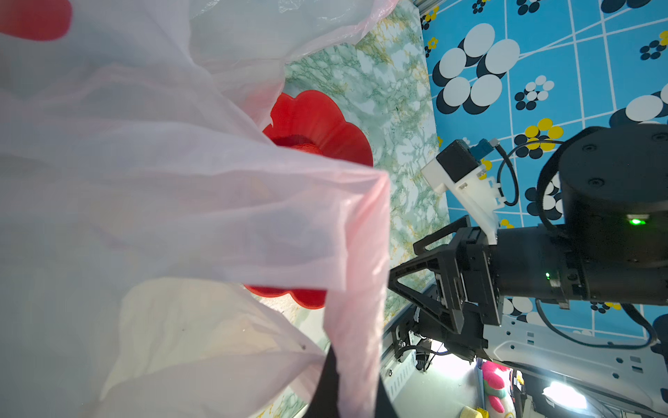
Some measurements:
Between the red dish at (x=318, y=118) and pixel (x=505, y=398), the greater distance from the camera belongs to pixel (x=505, y=398).
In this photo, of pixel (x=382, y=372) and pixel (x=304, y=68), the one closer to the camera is pixel (x=304, y=68).
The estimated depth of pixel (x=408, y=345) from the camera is 479 mm.
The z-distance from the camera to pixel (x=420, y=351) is 520 mm.
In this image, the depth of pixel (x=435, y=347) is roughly 510 mm.
